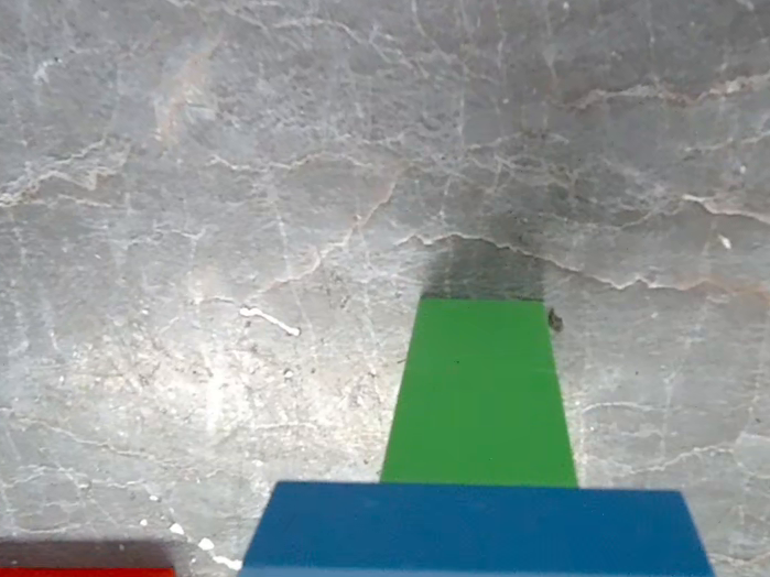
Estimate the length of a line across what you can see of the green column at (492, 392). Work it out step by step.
Real span ~ 3.2 cm
Opposite edges: (400, 390), (560, 394)
Span in the image = sqrt((560 - 400)**2 + (394 - 390)**2) = 160 px
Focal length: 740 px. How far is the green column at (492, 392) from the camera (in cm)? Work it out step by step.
Depth = focal length * real span / span in the image = 740 * 3.2 / 160 = 14.8 cm
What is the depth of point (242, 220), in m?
0.18
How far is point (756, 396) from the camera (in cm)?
19.5
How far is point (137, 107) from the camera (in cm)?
17.2
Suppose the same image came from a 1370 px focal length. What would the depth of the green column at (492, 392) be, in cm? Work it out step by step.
Depth = focal length * real span / span in the image = 1370 * 3.2 / 160 = 27.4 cm
